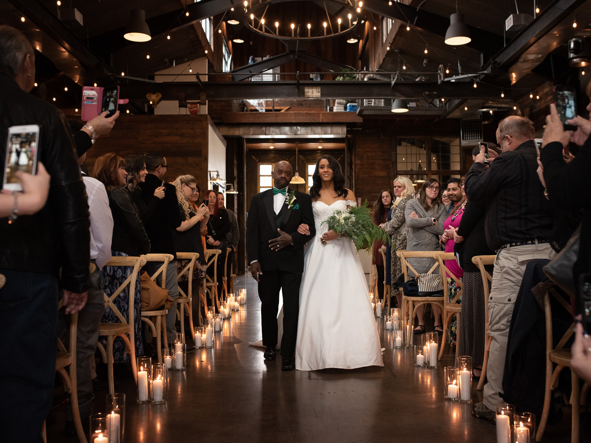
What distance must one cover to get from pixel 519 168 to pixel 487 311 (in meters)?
1.09

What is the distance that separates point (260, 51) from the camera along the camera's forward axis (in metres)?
20.7

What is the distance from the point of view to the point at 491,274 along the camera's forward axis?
152 inches

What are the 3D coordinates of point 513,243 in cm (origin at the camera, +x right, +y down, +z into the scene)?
(130, 13, 306)

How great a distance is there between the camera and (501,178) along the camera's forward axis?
3057mm

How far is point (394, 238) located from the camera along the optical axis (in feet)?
22.8

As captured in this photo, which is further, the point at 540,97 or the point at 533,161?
the point at 540,97

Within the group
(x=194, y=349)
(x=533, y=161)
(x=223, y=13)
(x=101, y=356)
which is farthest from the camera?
(x=223, y=13)

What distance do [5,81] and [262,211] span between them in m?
2.94

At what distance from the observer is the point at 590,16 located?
21.4 feet

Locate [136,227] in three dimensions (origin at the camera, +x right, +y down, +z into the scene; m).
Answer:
(-1.25, 0.04, 4.13)

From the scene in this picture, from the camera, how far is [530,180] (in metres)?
3.01

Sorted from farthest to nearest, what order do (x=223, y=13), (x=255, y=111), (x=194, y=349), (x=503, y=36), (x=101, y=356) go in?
(x=255, y=111)
(x=223, y=13)
(x=503, y=36)
(x=194, y=349)
(x=101, y=356)

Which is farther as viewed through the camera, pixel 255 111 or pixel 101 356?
pixel 255 111

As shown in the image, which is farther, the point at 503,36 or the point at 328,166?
the point at 503,36

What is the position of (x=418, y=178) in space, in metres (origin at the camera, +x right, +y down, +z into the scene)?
(3.88, -1.37, 16.39)

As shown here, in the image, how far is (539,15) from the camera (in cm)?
725

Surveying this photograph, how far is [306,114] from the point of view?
1539 centimetres

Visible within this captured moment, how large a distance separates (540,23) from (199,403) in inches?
270

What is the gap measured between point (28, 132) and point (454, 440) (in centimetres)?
250

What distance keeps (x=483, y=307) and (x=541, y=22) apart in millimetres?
5220

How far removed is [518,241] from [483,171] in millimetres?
480

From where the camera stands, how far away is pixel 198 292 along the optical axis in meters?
6.01
